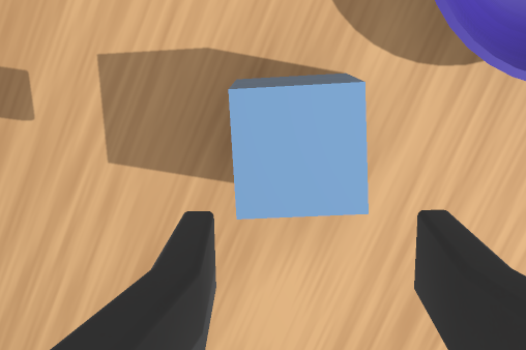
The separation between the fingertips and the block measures 5.9 cm.
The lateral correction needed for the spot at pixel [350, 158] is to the right.
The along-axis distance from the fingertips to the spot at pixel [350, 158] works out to 5.8 cm.
